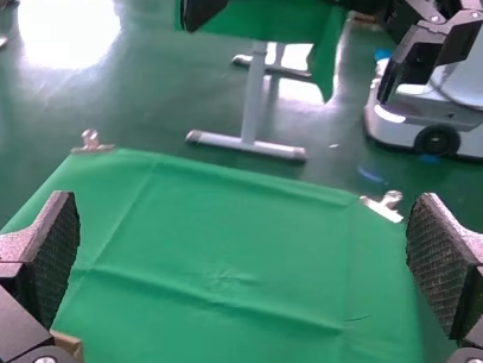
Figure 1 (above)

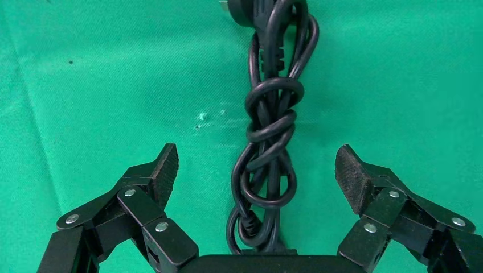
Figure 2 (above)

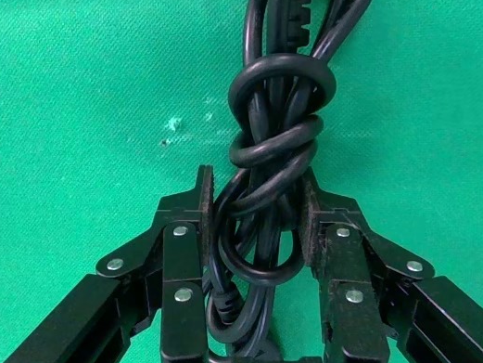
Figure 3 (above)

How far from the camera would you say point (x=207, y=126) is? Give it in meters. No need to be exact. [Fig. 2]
0.2m
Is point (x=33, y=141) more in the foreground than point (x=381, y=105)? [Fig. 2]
No
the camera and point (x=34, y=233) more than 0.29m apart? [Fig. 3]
No
